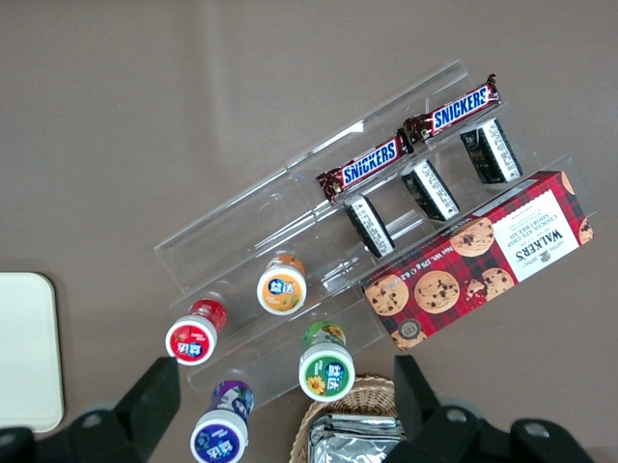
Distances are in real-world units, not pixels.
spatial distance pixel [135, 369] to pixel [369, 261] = 40.9 cm.
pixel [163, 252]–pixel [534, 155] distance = 57.0 cm.
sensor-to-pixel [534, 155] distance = 56.5 cm.
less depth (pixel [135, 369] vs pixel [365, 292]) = Pixel [365, 292].
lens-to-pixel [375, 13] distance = 54.9 cm.
